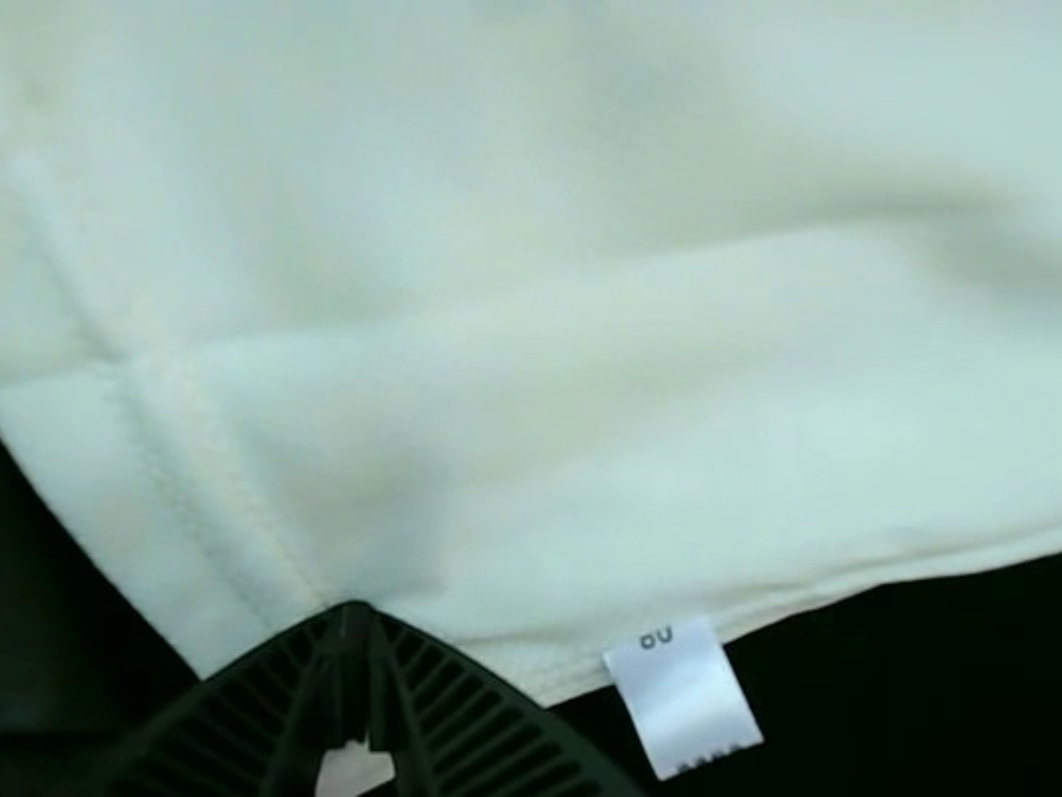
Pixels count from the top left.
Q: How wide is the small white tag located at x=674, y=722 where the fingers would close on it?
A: About 0.017 metres, judging by the image.
